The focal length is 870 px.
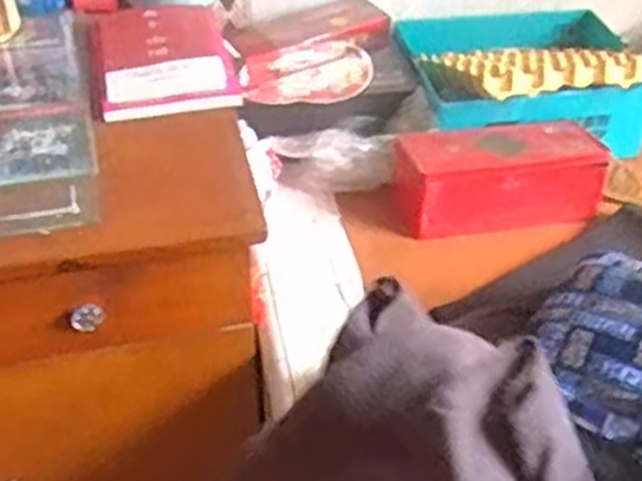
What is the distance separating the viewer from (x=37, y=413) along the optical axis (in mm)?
1049

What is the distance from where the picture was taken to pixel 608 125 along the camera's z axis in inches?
51.10

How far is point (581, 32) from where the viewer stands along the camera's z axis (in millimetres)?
1467

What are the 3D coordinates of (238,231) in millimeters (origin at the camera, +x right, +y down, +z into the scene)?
(-87, -10, 915)

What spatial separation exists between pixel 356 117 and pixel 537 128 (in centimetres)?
26.0

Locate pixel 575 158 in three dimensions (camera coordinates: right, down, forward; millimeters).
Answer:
(348, -112, 1187)

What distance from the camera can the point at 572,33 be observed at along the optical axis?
146.4 cm

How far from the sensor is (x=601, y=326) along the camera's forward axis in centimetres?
86.9

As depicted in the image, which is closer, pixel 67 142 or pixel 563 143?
pixel 67 142

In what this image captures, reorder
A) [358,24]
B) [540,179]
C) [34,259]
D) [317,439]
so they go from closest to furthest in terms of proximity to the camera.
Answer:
[317,439] < [34,259] < [540,179] < [358,24]

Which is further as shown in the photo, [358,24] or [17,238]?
[358,24]

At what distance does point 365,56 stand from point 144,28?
35.5 centimetres

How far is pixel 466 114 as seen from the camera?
1223 millimetres

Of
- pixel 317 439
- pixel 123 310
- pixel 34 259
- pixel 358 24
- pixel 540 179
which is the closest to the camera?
pixel 317 439

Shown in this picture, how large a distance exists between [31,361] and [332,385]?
0.82 m

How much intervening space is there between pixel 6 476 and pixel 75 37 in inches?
23.06

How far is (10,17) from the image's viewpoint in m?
1.15

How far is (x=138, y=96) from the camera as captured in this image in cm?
105.3

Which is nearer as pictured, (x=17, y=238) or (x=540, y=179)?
(x=17, y=238)

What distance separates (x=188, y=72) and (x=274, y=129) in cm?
17.8

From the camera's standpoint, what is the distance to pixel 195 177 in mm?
928

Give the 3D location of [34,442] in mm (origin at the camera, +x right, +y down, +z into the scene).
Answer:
(-356, 251, 1082)

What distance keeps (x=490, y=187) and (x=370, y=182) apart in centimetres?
16.8
